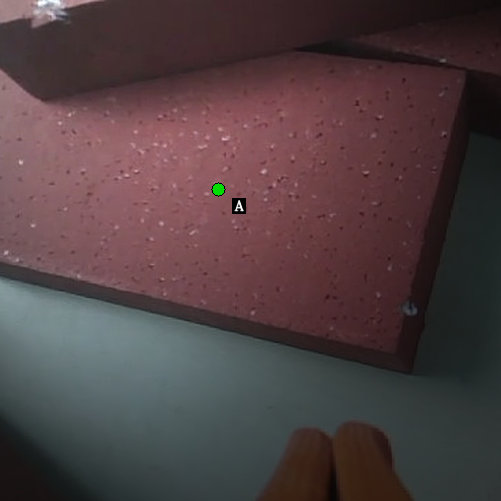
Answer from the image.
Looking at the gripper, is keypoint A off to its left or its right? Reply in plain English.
Relative to my fingers, keypoint A is on my left.

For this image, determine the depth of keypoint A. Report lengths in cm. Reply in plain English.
In this image, the depth of keypoint A is roughly 28.0 centimetres.

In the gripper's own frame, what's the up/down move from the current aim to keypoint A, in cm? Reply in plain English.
The end-effector-frame vertical offset from the gripper line to keypoint A comes out to 1.6 centimetres up.

